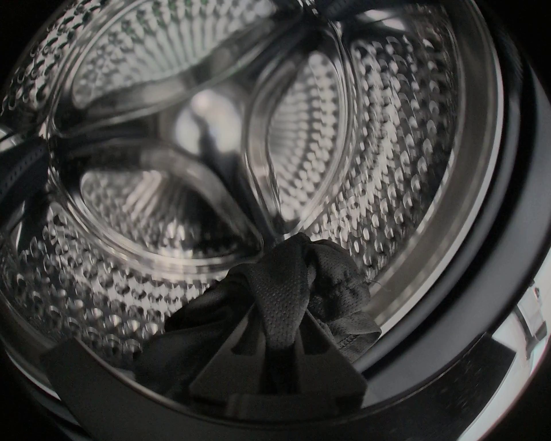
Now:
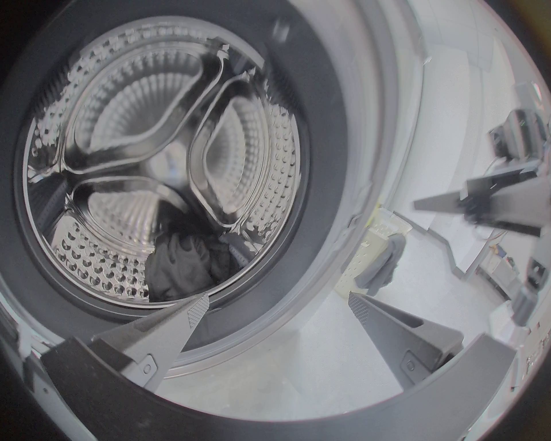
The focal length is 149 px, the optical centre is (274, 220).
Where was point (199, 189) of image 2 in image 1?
[255, 175]
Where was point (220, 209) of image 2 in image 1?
[277, 212]
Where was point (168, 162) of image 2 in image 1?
[211, 119]
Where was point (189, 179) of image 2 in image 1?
[243, 156]
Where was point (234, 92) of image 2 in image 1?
[318, 44]
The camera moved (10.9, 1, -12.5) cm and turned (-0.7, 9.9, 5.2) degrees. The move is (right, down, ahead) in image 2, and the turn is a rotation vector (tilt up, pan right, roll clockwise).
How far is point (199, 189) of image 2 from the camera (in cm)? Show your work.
Match in image 1: (255, 175)
Lens distortion: too large to triangulate
Estimated depth: about 31.7 cm
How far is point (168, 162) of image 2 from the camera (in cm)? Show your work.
Match in image 1: (211, 119)
Lens distortion: too large to triangulate
Estimated depth: about 24.5 cm
